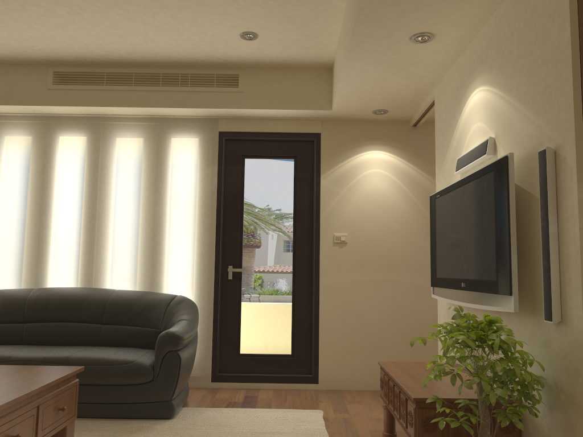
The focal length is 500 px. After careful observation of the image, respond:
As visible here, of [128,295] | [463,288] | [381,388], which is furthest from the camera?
[128,295]

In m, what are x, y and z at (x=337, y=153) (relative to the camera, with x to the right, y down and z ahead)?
(0.45, -0.64, 4.97)

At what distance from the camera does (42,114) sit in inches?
195

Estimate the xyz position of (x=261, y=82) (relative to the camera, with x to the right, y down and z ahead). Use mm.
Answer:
(-286, -1274, 4737)

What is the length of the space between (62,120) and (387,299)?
363cm

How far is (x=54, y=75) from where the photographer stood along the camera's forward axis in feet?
15.5

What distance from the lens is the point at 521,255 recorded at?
8.25 ft

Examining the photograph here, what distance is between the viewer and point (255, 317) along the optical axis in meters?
4.86

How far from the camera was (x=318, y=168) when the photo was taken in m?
4.96

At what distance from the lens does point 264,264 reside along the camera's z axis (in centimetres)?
491

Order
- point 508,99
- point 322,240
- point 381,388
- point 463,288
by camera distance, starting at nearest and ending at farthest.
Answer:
point 508,99 → point 463,288 → point 381,388 → point 322,240

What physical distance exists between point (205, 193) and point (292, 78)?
1.37 meters

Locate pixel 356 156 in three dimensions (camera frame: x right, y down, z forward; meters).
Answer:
(0.64, -0.61, 4.97)

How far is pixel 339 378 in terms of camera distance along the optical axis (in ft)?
15.6

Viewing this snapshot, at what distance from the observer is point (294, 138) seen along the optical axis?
16.4ft

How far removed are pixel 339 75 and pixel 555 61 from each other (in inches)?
78.2

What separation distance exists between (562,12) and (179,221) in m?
3.64

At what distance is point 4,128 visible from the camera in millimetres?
4976

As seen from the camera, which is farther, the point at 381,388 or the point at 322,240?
the point at 322,240

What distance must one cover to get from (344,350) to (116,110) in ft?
10.3

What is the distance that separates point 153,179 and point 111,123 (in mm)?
709

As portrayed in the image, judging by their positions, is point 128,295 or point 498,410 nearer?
point 498,410

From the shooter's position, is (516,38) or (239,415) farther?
(239,415)
